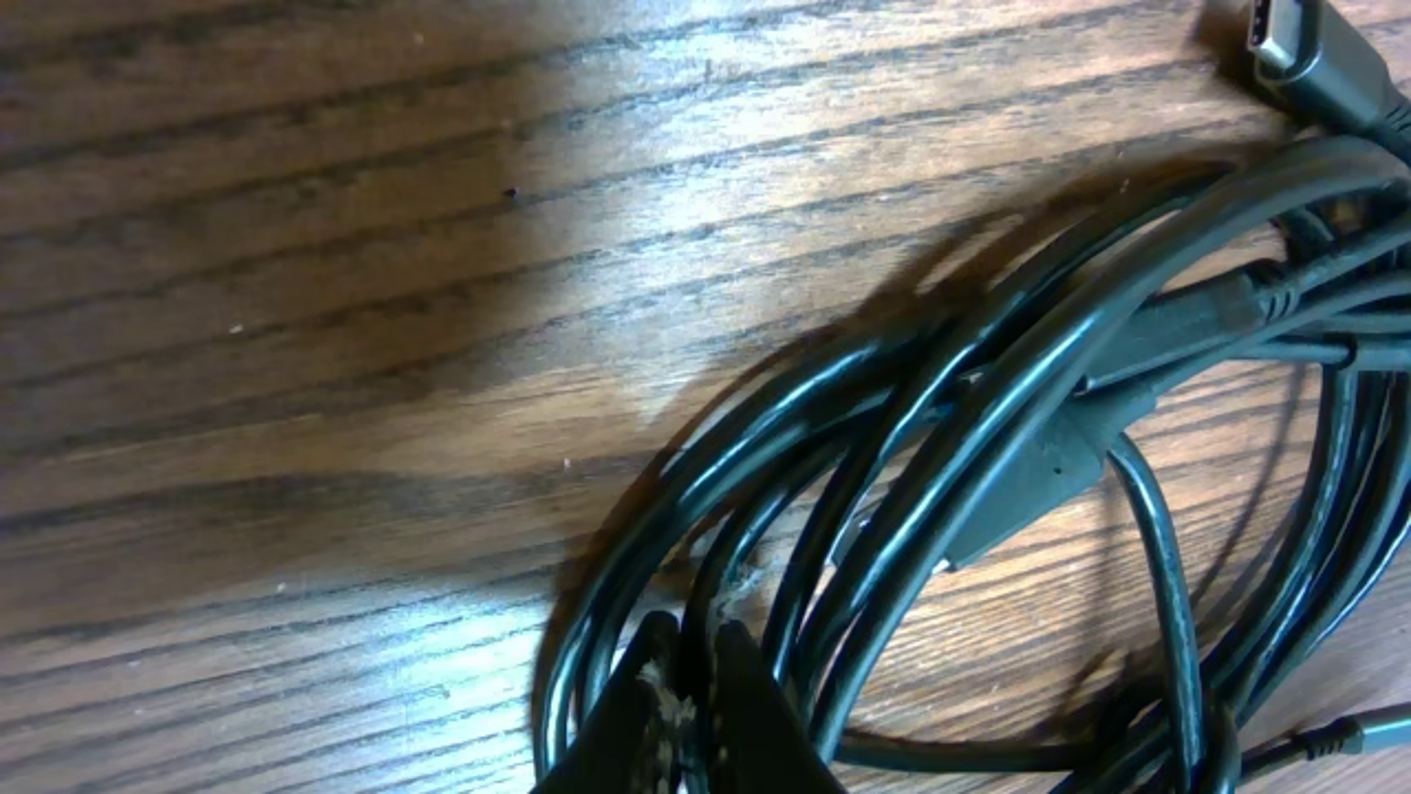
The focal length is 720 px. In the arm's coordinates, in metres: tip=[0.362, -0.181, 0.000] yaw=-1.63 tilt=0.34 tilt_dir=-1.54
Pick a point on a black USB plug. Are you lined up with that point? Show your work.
Black USB plug: at (1319, 67)
Going straight down, the gripper lands at: (680, 608)
Gap right in the picture ≈ 0.084 m
Gap up in the picture ≈ 0.072 m
Picture right, in the arm's axes = (cos(yaw), sin(yaw)) = (cos(-1.63), sin(-1.63)) = (-0.059, -0.998)
Picture up, in the arm's axes = (-sin(yaw), cos(yaw)) = (0.998, -0.059)
Move = gap right * picture right + gap up * picture up = 0.084 * (-0.059, -0.998) + 0.072 * (0.998, -0.059) = (0.067, -0.088) m
New position = tip + move = (0.362, -0.181) + (0.067, -0.088) = (0.429, -0.269) m
Length of the move = sqrt(0.067^2 + (-0.088)^2) = 0.111 m
Lined up (within 0.02 m)? 0.111 >= 0.02, so no
